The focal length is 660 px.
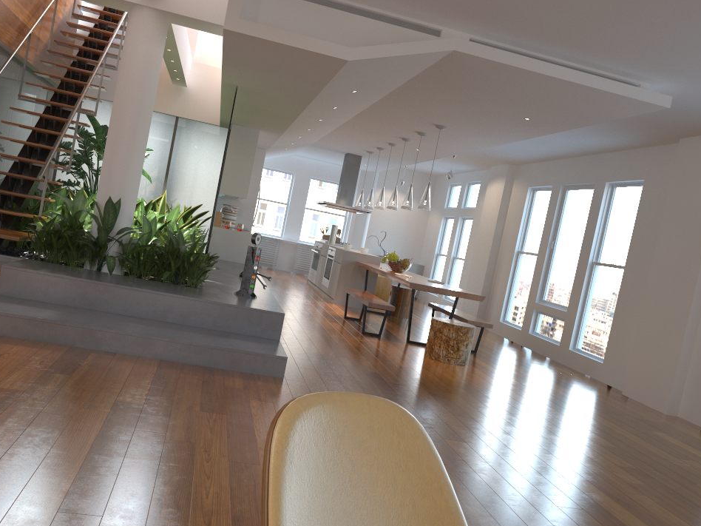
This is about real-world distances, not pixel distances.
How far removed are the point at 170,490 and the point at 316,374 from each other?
248 cm

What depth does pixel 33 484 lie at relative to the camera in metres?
2.29

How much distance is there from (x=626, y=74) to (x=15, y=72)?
6.35 meters

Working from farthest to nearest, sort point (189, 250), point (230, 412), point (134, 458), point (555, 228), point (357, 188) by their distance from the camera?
point (357, 188)
point (555, 228)
point (189, 250)
point (230, 412)
point (134, 458)

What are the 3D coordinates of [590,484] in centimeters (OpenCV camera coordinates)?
(131, 121, 358)

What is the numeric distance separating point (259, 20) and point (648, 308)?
4.79 metres

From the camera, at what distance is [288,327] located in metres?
6.86

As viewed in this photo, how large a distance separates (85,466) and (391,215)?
12195 mm

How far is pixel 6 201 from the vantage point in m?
6.11

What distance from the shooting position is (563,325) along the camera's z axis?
8600 millimetres

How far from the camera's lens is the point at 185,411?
3.43 meters

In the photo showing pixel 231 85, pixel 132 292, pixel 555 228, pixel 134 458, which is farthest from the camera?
pixel 555 228

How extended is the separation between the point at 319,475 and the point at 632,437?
4345 mm

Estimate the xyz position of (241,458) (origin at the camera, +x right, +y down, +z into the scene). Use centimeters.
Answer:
(-49, 88, 294)

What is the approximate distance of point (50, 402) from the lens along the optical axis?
10.3 ft

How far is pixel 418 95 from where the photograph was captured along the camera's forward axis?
635 centimetres

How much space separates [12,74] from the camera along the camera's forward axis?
7.29 m

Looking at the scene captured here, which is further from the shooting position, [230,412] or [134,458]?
[230,412]

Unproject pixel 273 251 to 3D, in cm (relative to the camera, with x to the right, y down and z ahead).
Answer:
(-170, -24, 1452)

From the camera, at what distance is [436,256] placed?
45.2 feet

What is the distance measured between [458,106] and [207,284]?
2.99 metres

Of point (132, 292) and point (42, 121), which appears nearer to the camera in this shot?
point (132, 292)

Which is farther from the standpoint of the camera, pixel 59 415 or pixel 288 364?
pixel 288 364
